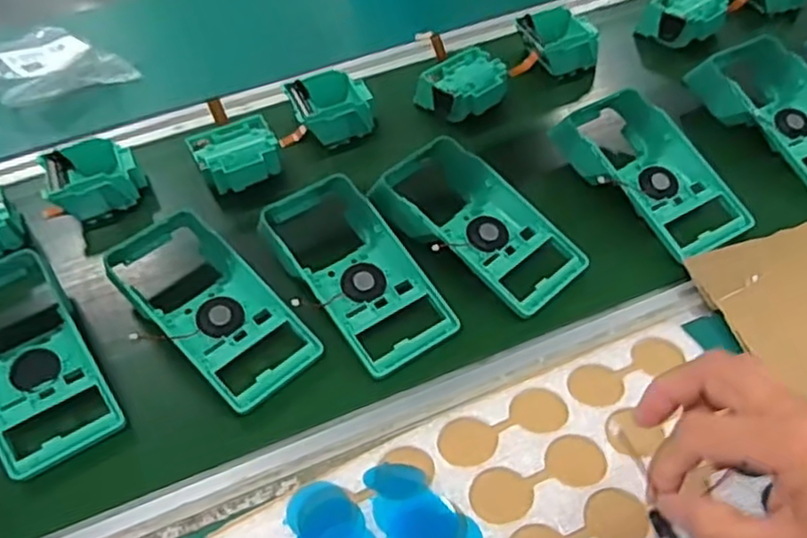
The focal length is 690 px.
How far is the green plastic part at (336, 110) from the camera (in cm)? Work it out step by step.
Endpoints: (319, 72), (347, 146)
Real size: about 7.9 cm
Apparent size = sqrt((347 - 319)^2 + (146 - 72)^2) = 79 px
Distance = focal length * real size / apparent size = 690 * 7.9 / 79 = 69.0 cm
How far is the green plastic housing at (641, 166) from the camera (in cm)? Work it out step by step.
Endpoints: (588, 104), (717, 248)
Real size: about 16.8 cm
Apparent size = sqrt((717 - 588)^2 + (248 - 104)^2) = 193 px
Distance = focal length * real size / apparent size = 690 * 16.8 / 193 = 60.1 cm
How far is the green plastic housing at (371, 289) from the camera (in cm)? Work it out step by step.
Endpoints: (294, 193), (420, 356)
Real size: about 16.4 cm
Apparent size = sqrt((420 - 294)^2 + (356 - 193)^2) = 206 px
Distance = focal length * real size / apparent size = 690 * 16.4 / 206 = 54.9 cm
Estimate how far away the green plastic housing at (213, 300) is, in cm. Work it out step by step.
Endpoints: (139, 232), (285, 386)
Real size: about 16.5 cm
Apparent size = sqrt((285 - 139)^2 + (386 - 232)^2) = 212 px
Distance = focal length * real size / apparent size = 690 * 16.5 / 212 = 53.7 cm
